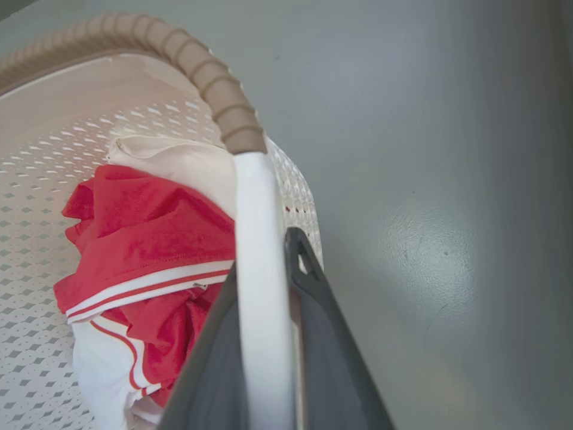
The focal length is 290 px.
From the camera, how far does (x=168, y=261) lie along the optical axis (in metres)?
0.163

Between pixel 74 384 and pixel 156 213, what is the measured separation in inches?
7.38

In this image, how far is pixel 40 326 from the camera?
0.754 feet

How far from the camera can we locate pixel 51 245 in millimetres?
240

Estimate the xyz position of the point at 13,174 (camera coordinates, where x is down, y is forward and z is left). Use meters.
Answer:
(-0.030, 0.191, 0.199)

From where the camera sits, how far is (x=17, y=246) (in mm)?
220

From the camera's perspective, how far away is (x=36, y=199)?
218 millimetres

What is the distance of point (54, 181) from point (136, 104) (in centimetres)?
12.6

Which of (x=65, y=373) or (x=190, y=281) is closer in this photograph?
(x=190, y=281)

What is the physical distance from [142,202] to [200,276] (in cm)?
6.1

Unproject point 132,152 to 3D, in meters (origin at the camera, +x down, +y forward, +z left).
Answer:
(-0.040, 0.179, 0.100)

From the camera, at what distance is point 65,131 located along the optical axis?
0.568ft

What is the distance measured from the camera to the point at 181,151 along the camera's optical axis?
0.562 ft

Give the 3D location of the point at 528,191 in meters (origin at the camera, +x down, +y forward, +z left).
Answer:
(-0.019, 0.243, -0.194)

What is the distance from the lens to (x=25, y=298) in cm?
22.5

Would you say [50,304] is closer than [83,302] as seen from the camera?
No

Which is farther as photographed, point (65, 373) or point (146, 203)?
point (65, 373)

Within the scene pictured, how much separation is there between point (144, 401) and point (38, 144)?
0.187m

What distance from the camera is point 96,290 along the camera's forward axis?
168 mm

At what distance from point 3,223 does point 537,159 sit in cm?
43.2

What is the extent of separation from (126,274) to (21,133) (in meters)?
0.111
